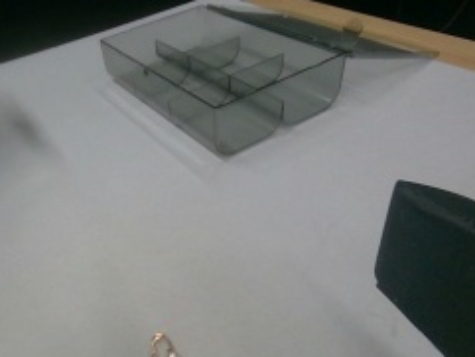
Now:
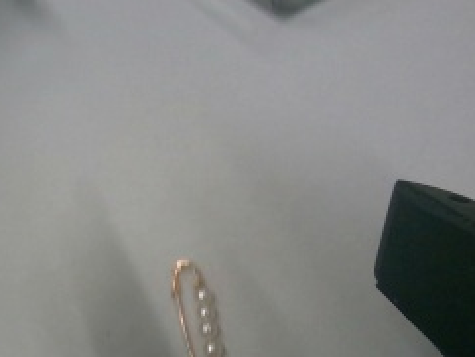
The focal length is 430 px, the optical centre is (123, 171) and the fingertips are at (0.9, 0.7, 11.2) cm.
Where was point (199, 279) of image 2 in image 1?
[170, 346]
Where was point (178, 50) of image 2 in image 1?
[149, 178]
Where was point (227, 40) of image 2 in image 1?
[185, 172]
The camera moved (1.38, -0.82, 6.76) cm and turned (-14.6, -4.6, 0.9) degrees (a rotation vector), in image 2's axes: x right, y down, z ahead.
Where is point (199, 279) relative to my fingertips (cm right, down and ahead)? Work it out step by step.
In image 1: (170, 346)
Lens distortion: small
Without the rotation = (170, 346) rotated by (14.6, 4.6, -0.9) degrees = (203, 228)
Shift in y = 228 - 279 = -51 px
Pixels from centre = 228 - 171 = 57 px
Depth = (focal length × move down - pixels from centre × move ahead) / shift = (430 × (-0.82) - 57 × 6.76) / (-51) = (-352.6 - 385.32) / (-51) = -737.92 / (-51) = 14.5 cm
Right of the camera = (x - centre x) × depth / focal length = (199 - 123) × 14.5 / 430 = 2.6 cm
Down from the camera = (y - centre y) × depth / focal length = (279 - 171) × 14.5 / 430 = 3.6 cm
Offset = (right, down, depth) - fingertips = (2.6, 3.6, 14.5) - (0.9, 0.7, 11.2) = (1.7, 2.9, 3.3) cm
Between the fingers? no
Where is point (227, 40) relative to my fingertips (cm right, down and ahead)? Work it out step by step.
In image 1: (185, 172)
Lens distortion: small
Without the rotation = (185, 172) rotated by (14.6, 4.6, -0.9) degrees = (223, 58)
Shift in y = 58 - 40 = 18 px
Pixels from centre = 58 - 171 = -113 px
Depth = (focal length × move down - pixels from centre × move ahead) / shift = (430 × (-0.82) - (-113) × 6.76) / 18 = (-352.6 - (-763.88)) / 18 = 411.28 / 18 = 22.8 cm
Right of the camera = (x - centre x) × depth / focal length = (227 - 123) × 22.8 / 430 = 5.5 cm
Down from the camera = (y - centre y) × depth / focal length = (40 - 171) × 22.8 / 430 = -6.9 cm
Offset = (right, down, depth) - fingertips = (5.5, -6.9, 22.8) - (0.9, 0.7, 11.2) = (4.6, -7.6, 11.6) cm
Between the fingers? no
